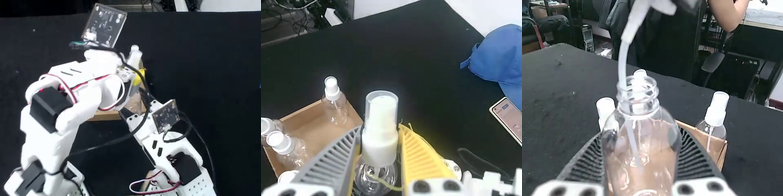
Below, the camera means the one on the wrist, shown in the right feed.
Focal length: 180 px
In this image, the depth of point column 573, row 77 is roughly 56.8 cm.
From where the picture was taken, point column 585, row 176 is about 8.4 cm away.
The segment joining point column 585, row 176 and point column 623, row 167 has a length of 2.6 cm.
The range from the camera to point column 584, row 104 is 46.9 cm.
